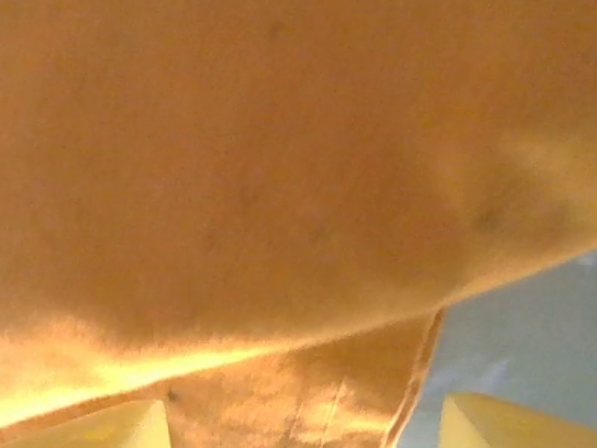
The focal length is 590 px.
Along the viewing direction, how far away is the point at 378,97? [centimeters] 9.2 centimeters
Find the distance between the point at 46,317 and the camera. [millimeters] 106 millimeters
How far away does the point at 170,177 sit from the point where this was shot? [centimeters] 10.0 centimeters
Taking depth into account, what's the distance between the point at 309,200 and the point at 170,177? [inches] 0.9 inches
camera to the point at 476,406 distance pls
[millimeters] 85 millimeters
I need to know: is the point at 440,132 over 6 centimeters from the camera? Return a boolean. True
